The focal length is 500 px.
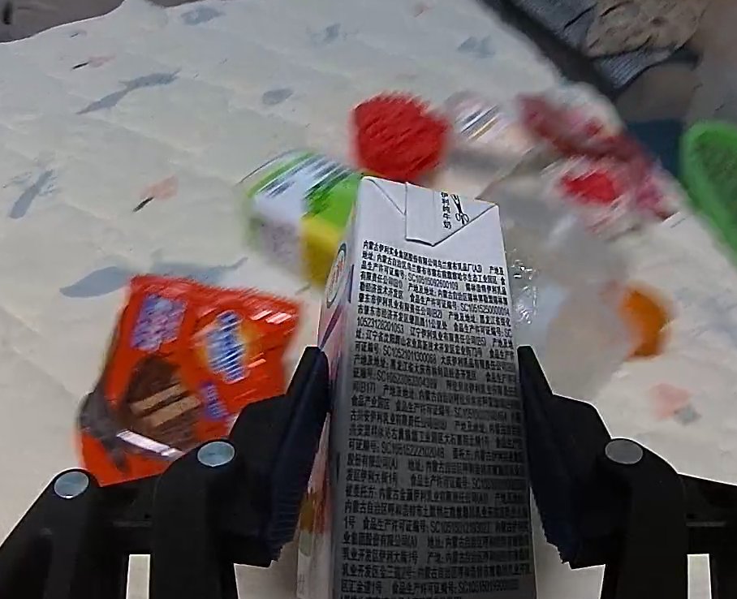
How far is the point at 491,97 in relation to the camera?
39.5 cm

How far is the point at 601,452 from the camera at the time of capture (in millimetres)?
78

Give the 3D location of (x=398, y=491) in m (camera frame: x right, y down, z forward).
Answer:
(0.005, 0.038, 0.094)

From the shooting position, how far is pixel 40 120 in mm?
320

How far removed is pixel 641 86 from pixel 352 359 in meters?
1.130

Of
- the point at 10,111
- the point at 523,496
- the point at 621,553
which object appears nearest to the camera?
the point at 621,553

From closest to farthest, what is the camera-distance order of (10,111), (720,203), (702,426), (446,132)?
(702,426) < (446,132) < (10,111) < (720,203)

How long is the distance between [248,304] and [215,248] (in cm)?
5.8

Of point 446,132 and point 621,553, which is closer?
point 621,553

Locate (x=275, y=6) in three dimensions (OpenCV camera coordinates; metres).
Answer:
(-0.108, -0.312, 0.469)

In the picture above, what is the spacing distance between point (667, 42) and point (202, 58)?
1.008 m

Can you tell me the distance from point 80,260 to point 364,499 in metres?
0.234

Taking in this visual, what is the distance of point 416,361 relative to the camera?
4.33 inches

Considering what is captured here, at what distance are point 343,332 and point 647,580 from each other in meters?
0.080

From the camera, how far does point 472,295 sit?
4.79 inches

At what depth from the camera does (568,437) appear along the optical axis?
86mm

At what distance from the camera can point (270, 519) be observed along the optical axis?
7.5cm

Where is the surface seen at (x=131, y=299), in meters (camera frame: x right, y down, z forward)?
(-0.110, 0.003, 0.214)

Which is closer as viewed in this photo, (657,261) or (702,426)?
(702,426)

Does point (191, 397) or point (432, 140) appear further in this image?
point (432, 140)

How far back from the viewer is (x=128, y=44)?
398 millimetres

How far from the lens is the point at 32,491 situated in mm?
175

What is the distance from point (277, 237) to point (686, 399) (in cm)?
23.6
